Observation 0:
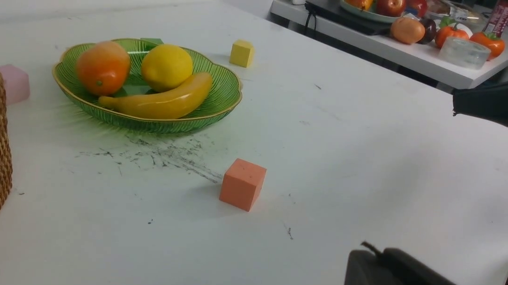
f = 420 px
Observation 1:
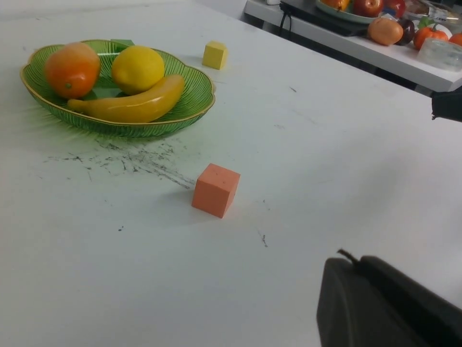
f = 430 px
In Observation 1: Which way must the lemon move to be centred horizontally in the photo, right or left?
Right
